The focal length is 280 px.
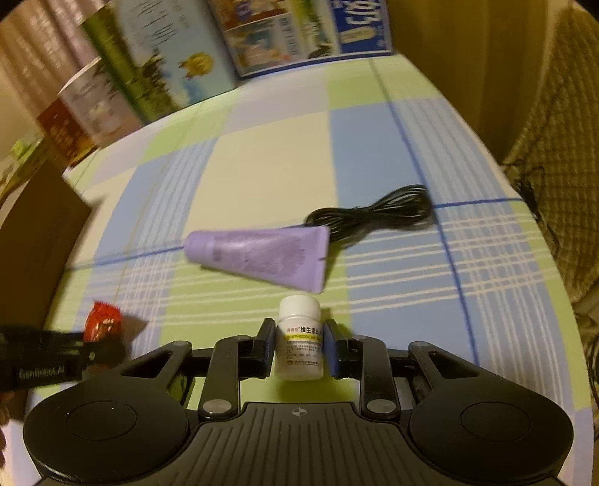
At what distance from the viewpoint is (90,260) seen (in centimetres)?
27.7

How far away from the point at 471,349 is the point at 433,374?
102 millimetres

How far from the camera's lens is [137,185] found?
329 millimetres

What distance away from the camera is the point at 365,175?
0.23 metres

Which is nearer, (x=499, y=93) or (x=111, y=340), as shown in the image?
(x=111, y=340)

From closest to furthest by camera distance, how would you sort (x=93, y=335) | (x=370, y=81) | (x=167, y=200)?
(x=93, y=335) → (x=167, y=200) → (x=370, y=81)

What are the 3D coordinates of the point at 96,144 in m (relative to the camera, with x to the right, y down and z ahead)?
(-0.443, -0.247, 0.453)

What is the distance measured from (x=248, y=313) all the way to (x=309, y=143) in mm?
186

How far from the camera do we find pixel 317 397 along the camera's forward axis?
151 mm

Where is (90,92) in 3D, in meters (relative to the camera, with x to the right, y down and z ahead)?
(-0.400, -0.316, 0.346)

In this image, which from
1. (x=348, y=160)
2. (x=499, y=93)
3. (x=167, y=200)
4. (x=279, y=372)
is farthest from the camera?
(x=499, y=93)

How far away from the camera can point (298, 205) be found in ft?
0.77

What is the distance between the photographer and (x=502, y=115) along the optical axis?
1.779 feet

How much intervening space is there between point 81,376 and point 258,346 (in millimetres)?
134

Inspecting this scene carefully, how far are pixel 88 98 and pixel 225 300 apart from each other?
1.695ft

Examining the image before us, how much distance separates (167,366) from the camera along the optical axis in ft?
0.24

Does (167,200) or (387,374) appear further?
(167,200)

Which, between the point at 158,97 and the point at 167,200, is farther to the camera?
the point at 158,97

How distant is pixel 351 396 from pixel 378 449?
11.3 cm

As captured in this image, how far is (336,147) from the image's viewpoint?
0.26m

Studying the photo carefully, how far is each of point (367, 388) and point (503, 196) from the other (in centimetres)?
21.7

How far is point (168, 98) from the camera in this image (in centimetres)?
40.6

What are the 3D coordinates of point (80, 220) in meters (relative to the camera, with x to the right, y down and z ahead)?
(-0.324, -0.056, 0.317)
